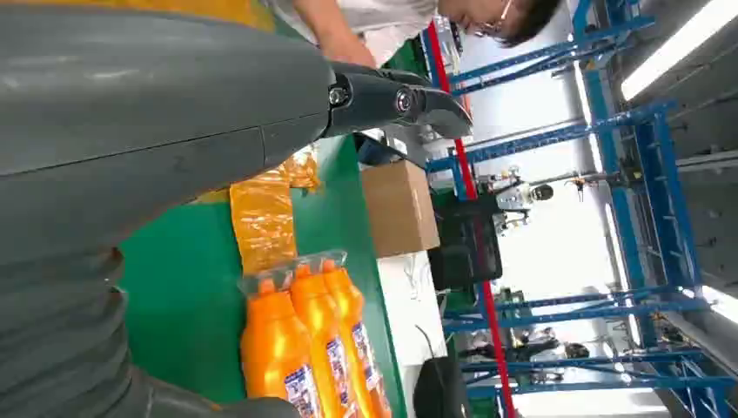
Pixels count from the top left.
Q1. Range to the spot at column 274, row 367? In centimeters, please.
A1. Approximately 36.7 cm.

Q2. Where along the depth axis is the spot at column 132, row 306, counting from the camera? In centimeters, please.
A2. Approximately 30.4 cm.

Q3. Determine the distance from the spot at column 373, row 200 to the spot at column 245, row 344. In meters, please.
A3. Approximately 0.468 m.

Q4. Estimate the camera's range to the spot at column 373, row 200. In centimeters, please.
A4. Approximately 80.4 cm.

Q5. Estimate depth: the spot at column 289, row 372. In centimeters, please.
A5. Approximately 37.4 cm.

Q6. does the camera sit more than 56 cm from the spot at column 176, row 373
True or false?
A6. False.

